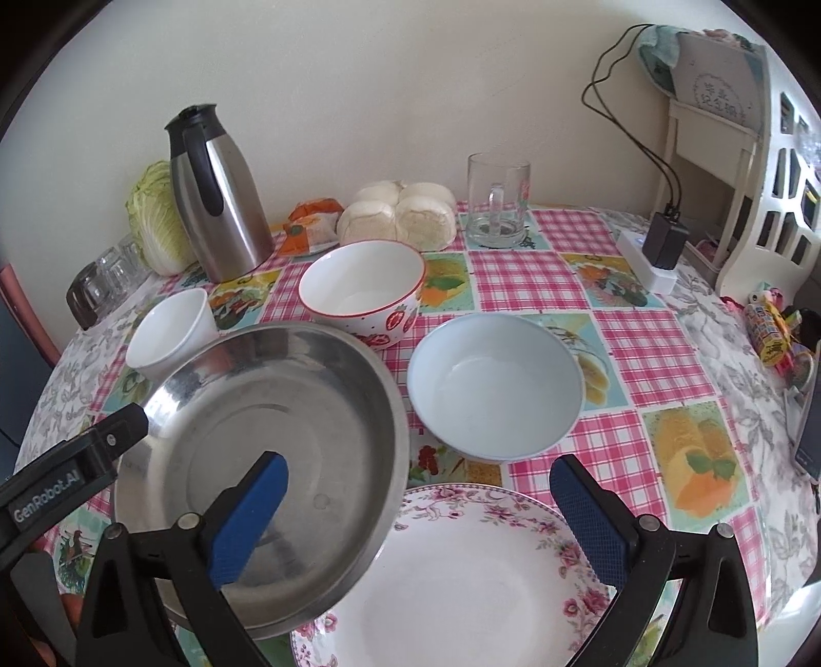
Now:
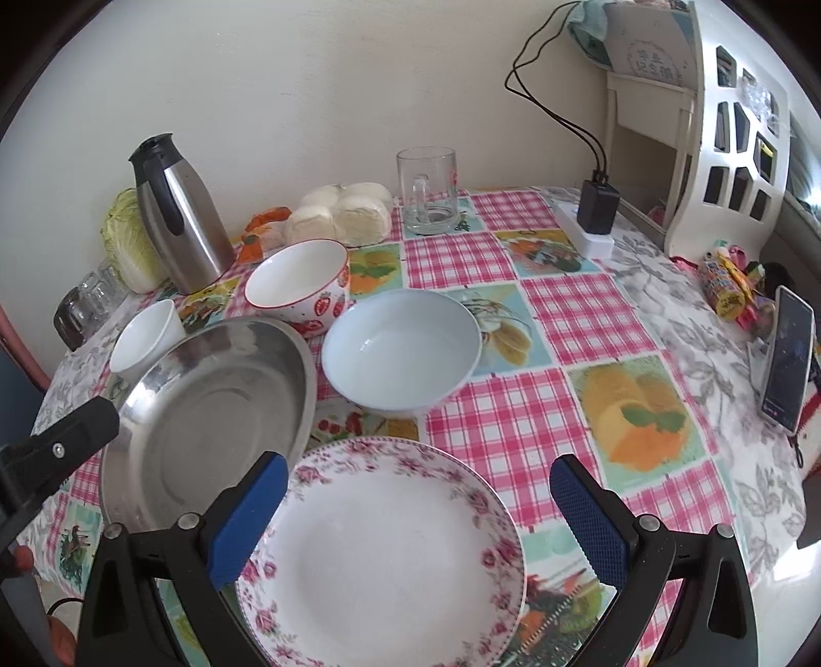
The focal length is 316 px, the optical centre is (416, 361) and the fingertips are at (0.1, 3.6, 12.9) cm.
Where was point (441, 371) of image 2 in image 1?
[545, 416]
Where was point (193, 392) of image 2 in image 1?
[227, 403]
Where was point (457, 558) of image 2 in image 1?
[539, 608]
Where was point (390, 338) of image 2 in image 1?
[483, 369]
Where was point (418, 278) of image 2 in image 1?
[490, 296]
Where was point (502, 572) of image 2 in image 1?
[585, 621]
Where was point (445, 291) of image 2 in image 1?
[520, 314]
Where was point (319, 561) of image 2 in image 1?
[388, 612]
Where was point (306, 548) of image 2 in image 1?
[373, 600]
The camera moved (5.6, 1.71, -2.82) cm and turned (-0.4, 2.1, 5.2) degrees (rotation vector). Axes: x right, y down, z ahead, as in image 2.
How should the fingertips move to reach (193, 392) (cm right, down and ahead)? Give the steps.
In image 1: (227, 403)
Lens distortion: large, but it has little effect on this depth
Corrected for the turn = (227, 403) rotated by (0.4, -2.1, -5.2) degrees = (216, 420)
Parallax in y = 420 - 392 = 28 px
Pixels from centre = 420 - 361 = 59 px
Depth = (focal length * move down - pixels from centre * move ahead) / parallax = (316 * 1.71 - 59 * (-2.82)) / 28 = (540.36 - (-166.38)) / 28 = 706.74 / 28 = 25.2 cm
Right of the camera: about -21.8 cm
Down from the camera: about 3.0 cm
Offset = (right, down, depth) - fingertips = (-21.8, 3.0, 25.2) - (0.1, 3.6, 12.9) = (-21.9, -0.6, 12.3) cm
Between the fingers? no
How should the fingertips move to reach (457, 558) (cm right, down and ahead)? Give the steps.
In image 1: (539, 608)
Lens distortion: too large to triangulate
Depth: about 16.7 cm
Right of the camera: about 2.6 cm
Down from the camera: about 12.2 cm
Offset = (right, down, depth) - fingertips = (2.6, 12.2, 16.7) - (0.1, 3.6, 12.9) = (2.5, 8.6, 3.8) cm
Between the fingers? no
